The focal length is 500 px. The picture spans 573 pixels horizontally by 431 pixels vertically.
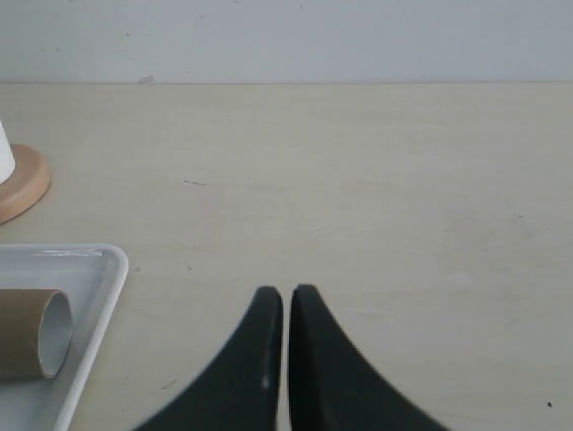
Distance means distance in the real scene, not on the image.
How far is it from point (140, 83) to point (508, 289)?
0.530m

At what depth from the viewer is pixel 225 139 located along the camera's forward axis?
0.553 meters

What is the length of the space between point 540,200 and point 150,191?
1.173 ft

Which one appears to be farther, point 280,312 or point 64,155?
point 64,155

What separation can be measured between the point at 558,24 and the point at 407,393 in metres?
0.522

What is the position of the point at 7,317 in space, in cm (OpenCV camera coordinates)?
(-15.8, 5.7, 29.3)

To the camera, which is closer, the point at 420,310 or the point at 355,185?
the point at 420,310

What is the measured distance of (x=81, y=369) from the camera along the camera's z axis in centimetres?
31.2

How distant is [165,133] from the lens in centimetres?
56.7

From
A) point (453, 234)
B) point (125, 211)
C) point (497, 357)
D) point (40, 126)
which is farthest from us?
point (40, 126)

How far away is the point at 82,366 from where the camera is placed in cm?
31.3

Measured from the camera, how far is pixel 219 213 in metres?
0.446

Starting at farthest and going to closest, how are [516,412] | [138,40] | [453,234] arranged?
[138,40] → [453,234] → [516,412]

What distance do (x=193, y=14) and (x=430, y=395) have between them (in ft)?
1.689

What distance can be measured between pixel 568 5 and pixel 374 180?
35.1 cm

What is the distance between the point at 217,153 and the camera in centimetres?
52.9

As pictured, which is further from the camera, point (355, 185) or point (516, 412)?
point (355, 185)

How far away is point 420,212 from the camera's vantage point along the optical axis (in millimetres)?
440

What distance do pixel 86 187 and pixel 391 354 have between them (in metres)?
0.324

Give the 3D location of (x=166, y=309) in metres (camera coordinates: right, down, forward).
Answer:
(-0.085, 0.066, 0.360)

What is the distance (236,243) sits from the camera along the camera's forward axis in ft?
1.356

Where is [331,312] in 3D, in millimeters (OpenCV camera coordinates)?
(31, 67, 353)

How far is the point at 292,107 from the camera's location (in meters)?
0.614
